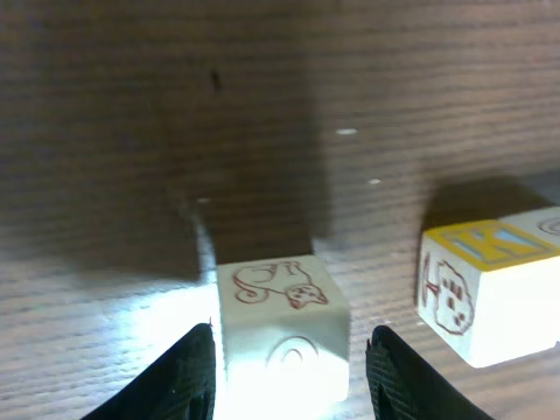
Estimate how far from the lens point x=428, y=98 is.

10.8 cm

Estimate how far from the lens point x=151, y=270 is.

10.7 cm

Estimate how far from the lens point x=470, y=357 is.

10.3 cm

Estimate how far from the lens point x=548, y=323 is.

10.4 cm

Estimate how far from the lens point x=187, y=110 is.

9.6 cm

